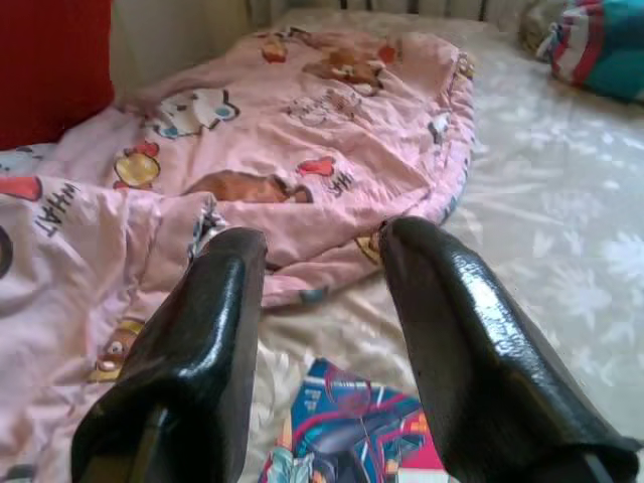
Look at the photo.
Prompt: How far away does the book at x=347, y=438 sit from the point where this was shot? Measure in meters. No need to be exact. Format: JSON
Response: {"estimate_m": 0.36}

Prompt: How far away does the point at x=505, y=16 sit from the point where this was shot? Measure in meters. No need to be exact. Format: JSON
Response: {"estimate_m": 1.18}

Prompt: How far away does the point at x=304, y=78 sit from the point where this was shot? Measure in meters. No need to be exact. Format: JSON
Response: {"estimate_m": 0.88}

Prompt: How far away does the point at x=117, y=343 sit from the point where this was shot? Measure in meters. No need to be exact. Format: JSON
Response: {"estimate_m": 0.42}

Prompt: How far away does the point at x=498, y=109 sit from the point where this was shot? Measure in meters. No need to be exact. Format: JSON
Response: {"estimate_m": 0.81}

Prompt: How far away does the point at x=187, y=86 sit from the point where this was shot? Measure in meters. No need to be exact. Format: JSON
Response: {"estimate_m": 0.85}

